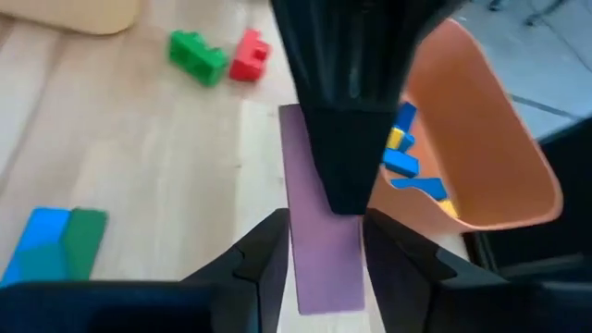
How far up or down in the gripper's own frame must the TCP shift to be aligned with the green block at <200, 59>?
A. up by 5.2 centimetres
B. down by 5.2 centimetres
A
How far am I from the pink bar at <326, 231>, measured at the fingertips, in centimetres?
0.9 centimetres
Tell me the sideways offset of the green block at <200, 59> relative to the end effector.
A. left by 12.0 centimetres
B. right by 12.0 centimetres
A
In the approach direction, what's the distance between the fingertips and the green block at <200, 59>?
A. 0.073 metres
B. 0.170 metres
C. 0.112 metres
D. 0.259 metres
D
